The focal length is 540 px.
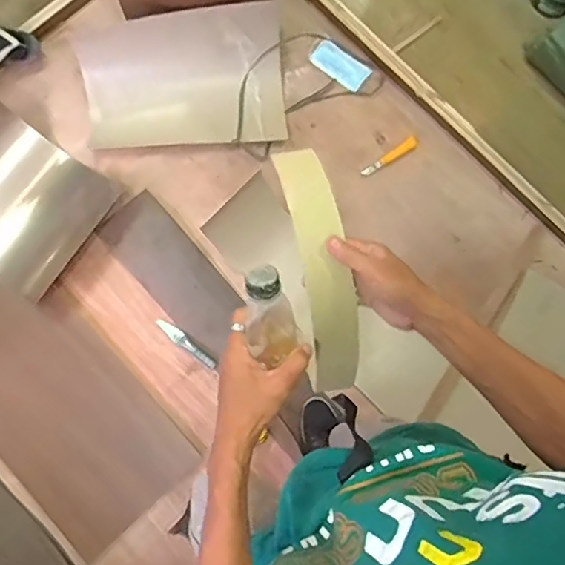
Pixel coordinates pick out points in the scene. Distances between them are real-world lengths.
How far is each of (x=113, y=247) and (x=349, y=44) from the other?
937 mm

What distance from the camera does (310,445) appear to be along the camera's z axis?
57.21 inches

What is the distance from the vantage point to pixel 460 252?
1594 mm

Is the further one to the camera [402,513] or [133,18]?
[133,18]

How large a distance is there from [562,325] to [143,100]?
1384mm

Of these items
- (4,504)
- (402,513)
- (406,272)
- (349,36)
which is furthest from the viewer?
(349,36)

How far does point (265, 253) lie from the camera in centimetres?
140.4

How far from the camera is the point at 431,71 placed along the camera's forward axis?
2042 mm

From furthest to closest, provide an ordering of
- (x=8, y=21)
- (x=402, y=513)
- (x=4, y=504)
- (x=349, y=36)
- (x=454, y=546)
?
(x=8, y=21) → (x=349, y=36) → (x=4, y=504) → (x=402, y=513) → (x=454, y=546)

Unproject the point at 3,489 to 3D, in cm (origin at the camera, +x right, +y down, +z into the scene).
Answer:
(-74.5, 55.3, 145.0)

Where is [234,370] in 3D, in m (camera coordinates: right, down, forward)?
(-0.046, 0.084, 0.521)

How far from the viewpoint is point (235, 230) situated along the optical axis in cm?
139.2

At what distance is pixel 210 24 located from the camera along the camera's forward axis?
1.512 meters

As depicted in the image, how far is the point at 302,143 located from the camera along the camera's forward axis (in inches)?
64.08

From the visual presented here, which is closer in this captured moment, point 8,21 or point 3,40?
point 3,40

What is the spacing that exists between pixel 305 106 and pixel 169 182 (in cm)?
46.6

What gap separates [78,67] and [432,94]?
1.068m

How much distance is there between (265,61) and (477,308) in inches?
37.79

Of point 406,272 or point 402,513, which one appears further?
point 406,272

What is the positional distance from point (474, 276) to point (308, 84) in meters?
0.771

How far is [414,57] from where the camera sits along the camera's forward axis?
2.019 m

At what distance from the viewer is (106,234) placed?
157.2 cm

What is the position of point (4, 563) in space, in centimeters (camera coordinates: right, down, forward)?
(-68.6, 69.1, 133.8)
